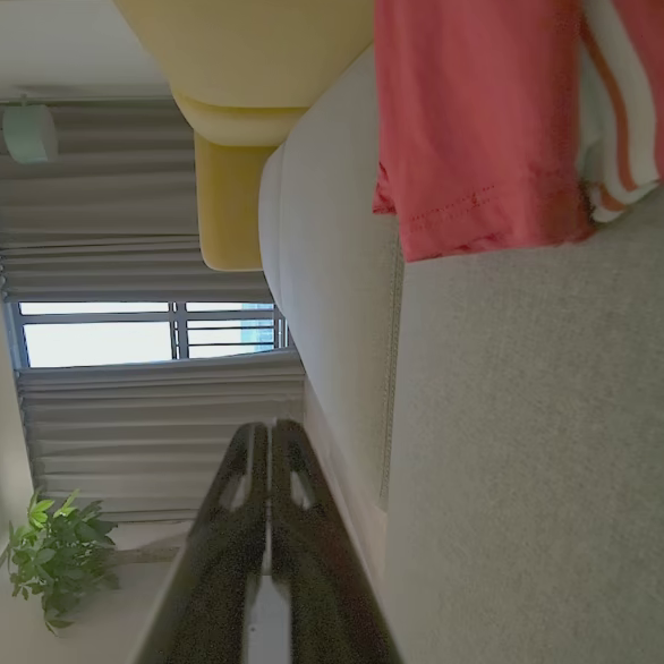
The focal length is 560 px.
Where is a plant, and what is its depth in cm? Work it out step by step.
Location: (59, 554)
Edges: (58, 508), (66, 625)
Apparent span = sqrt((66 - 58)**2 + (625 - 508)**2) = 117 px
Real span ~ 70.8 cm
Distance = focal length * real span / apparent span = 560 * 70.8 / 117 = 338.9 cm
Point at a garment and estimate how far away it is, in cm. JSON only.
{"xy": [567, 92], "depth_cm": 13.6}
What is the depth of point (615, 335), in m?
0.163
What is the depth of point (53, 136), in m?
3.005
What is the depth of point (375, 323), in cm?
58.9
